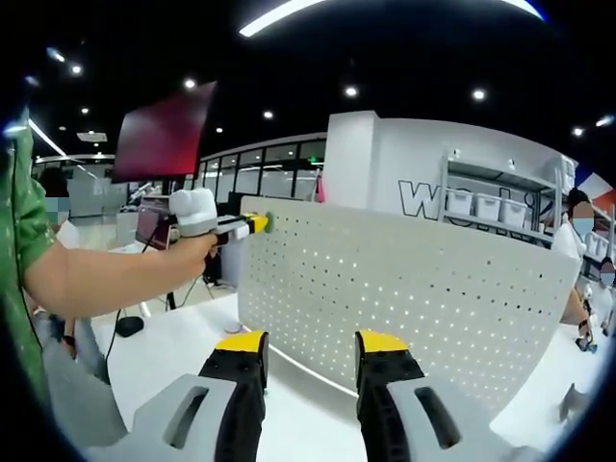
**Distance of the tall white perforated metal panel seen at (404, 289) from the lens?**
roughly 27.4cm

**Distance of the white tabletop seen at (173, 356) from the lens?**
roughly 33.7cm

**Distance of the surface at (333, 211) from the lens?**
roughly 33.8cm

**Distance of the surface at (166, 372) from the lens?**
roughly 27.9cm

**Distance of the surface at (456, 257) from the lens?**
roughly 22.6cm

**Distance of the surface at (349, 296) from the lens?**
roughly 32.9cm

